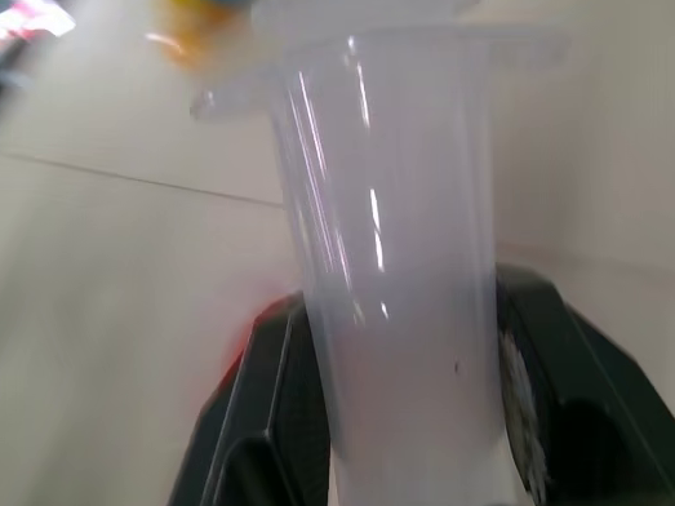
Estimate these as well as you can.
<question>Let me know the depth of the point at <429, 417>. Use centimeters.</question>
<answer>7.8 cm.</answer>
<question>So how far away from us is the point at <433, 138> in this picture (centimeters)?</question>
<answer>7.6 cm.</answer>
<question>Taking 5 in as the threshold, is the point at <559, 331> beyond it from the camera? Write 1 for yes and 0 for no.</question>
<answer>0</answer>
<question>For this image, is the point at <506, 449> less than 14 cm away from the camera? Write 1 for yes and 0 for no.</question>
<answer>1</answer>
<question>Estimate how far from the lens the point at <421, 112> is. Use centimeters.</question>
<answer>7.5 cm.</answer>
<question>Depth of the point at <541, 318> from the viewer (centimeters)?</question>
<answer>6.6 cm.</answer>
